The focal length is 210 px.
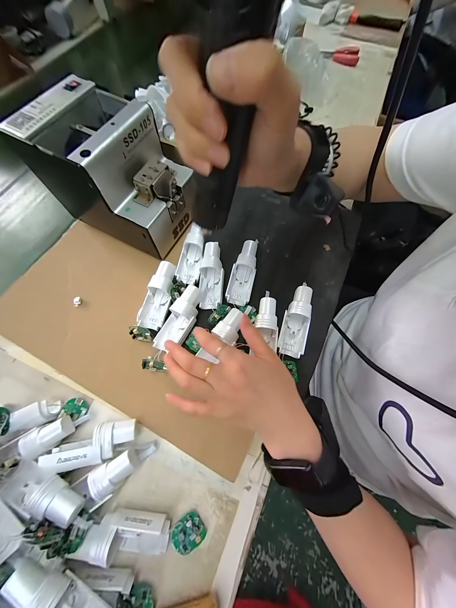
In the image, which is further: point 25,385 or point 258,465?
point 25,385

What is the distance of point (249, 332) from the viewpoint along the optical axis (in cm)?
23.1

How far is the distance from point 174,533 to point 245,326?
0.24m

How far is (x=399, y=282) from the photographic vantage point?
0.26 metres

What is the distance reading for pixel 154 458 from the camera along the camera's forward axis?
25.6 cm

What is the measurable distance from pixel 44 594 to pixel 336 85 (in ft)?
3.05

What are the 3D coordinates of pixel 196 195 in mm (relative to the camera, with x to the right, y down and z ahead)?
(-27, -91, 181)

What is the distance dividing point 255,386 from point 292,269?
207mm

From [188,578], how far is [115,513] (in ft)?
0.33

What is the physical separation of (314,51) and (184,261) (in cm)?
56.9

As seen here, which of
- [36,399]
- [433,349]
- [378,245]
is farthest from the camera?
[378,245]

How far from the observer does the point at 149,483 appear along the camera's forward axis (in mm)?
251

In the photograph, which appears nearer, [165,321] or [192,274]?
[165,321]

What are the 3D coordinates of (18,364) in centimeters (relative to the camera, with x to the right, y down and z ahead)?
(-29.0, 8.4, 29.6)

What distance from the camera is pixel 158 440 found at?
26.2 centimetres

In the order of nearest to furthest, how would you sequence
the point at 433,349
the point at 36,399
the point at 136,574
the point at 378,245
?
the point at 433,349
the point at 136,574
the point at 36,399
the point at 378,245

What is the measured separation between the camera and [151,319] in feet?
0.99

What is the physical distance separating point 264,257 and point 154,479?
1.079 feet

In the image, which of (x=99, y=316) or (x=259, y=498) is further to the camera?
(x=99, y=316)

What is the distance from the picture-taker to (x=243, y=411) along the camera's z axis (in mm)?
204

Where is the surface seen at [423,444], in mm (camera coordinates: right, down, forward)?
(164, 119, 180)

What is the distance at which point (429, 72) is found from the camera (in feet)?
2.75

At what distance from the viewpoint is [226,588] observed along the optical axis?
22.1 cm
